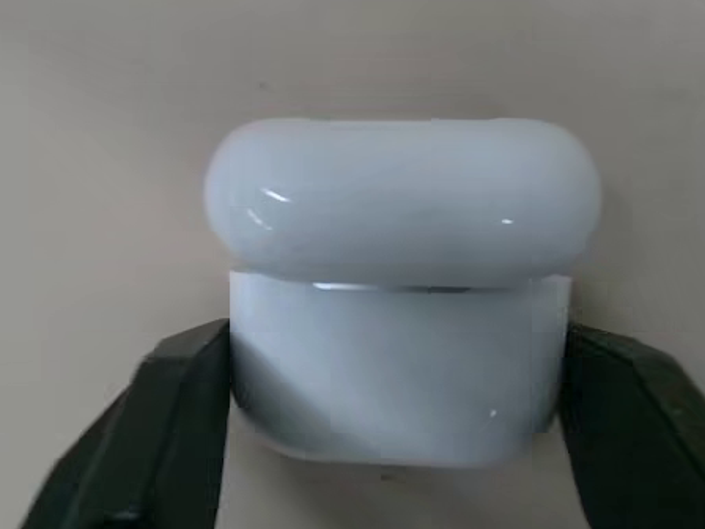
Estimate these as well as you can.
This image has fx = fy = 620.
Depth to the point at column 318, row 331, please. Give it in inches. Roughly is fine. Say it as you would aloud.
Three inches
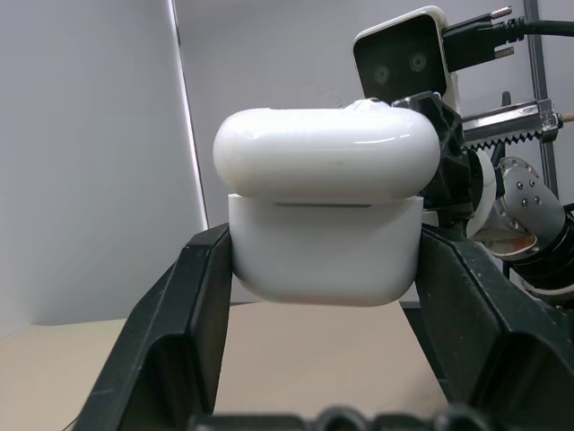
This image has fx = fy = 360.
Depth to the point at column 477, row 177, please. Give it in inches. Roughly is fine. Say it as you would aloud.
Seven inches
